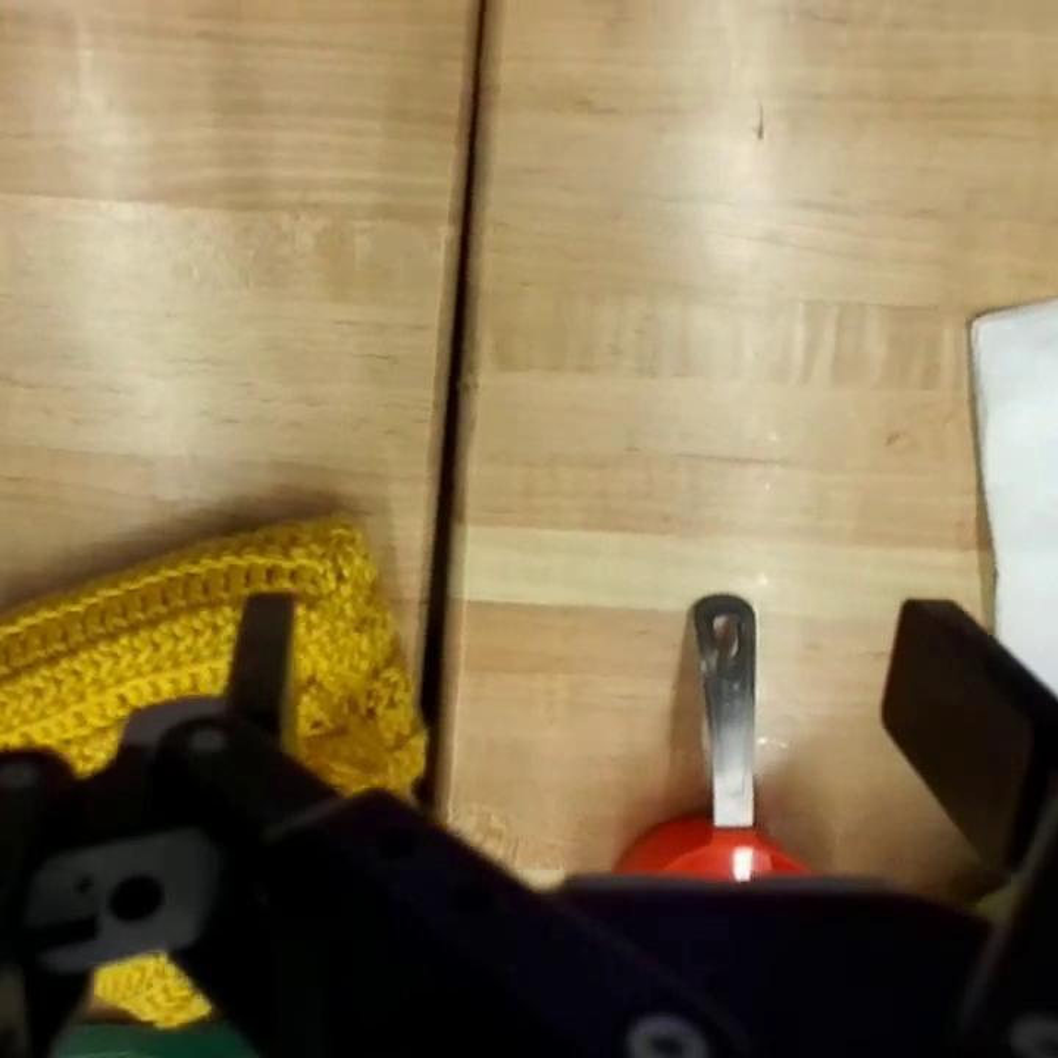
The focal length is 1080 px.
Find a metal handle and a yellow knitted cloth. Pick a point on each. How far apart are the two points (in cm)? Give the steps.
Metal handle: at (723, 612), depth ≈ 36.6 cm
Yellow knitted cloth: at (37, 681), depth ≈ 32.6 cm
Offset across the image ≈ 22.0 cm
Depth offset = 36.6 - 32.6 = 4.0 cm
Distance = √(offset across the image² + depth offset²) = √(22.0² + 4.0²) = 22.4 cm
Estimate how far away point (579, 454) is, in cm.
35.2
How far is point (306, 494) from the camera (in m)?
0.355
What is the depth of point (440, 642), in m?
0.380
